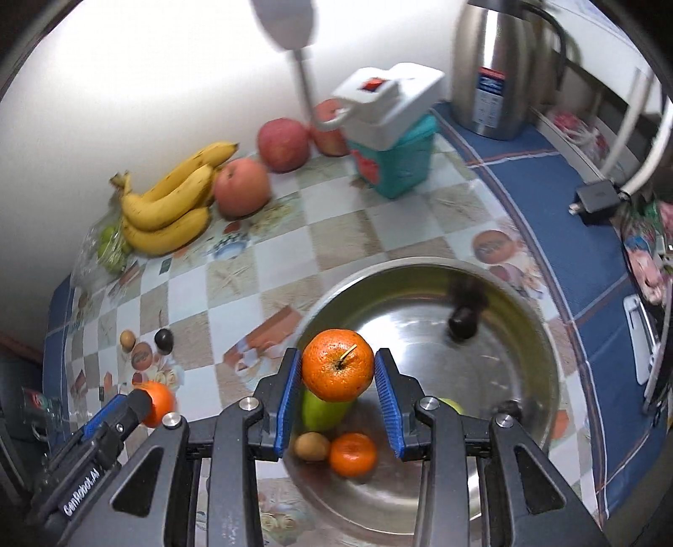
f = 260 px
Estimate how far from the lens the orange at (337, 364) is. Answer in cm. 11.0 centimeters.
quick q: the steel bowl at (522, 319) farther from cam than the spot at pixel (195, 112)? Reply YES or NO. NO.
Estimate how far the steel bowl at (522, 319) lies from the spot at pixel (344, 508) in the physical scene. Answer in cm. 21.1 centimeters.
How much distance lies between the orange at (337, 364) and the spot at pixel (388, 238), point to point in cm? 17.7 centimeters.
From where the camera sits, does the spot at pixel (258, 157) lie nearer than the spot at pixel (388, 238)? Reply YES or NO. NO.
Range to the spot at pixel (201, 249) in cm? 30.2 centimeters.
